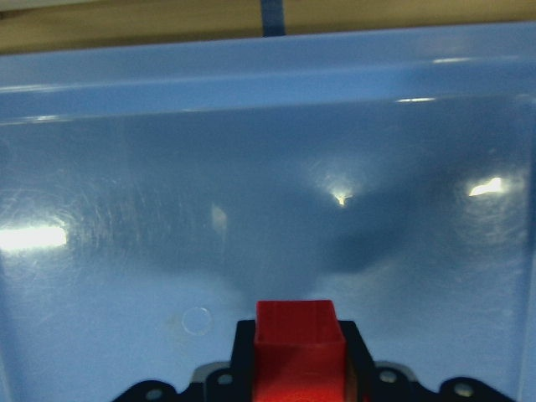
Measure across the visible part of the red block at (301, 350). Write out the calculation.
True size ≈ 3.2 cm
Edges: (255, 350), (347, 350)
Apparent size = 347 - 255 = 92 px
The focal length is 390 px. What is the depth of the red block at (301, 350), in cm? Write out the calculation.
Depth = focal length · true size / apparent size = 390 · 3.2 / 92 = 13.6 cm
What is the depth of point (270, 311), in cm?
15.3
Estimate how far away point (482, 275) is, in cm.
19.7
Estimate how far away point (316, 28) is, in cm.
17.4
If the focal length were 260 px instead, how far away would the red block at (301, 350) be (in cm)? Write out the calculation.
Depth = focal length · true size / apparent size = 260 · 3.2 / 92 = 9.0 cm
